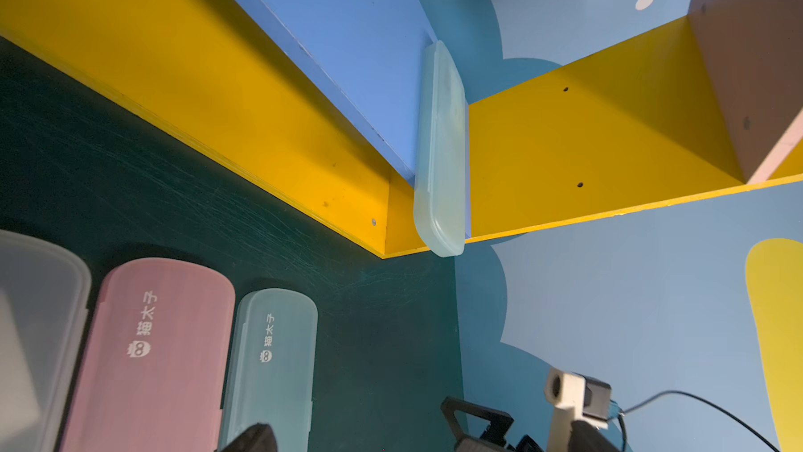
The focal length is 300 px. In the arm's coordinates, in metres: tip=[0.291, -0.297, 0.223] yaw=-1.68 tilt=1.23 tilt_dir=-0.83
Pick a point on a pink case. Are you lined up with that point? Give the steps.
Pink case: pixel (144, 416)
Spot straight below the gripper: (139, 399)
Offset right in the picture ≈ 0.004 m
Offset up in the picture ≈ -0.010 m
Picture right, in the arm's axes = (cos(yaw), sin(yaw)) = (cos(-1.68), sin(-1.68)) = (-0.109, -0.994)
Picture up, in the arm's axes = (-sin(yaw), cos(yaw)) = (0.994, -0.109)
Move = offset right × picture right + offset up × picture up = 0.004 × (-0.109, -0.994) + (-0.010) × (0.994, -0.109) = (-0.010, -0.003) m
Goal = tip + move = (0.291, -0.297) + (-0.010, -0.003) = (0.281, -0.300) m
Length of the move = √((-0.010)² + (-0.003)²) = 0.010 m
Lined up (within 0.02 m)? 0.010 < 0.02, so yes
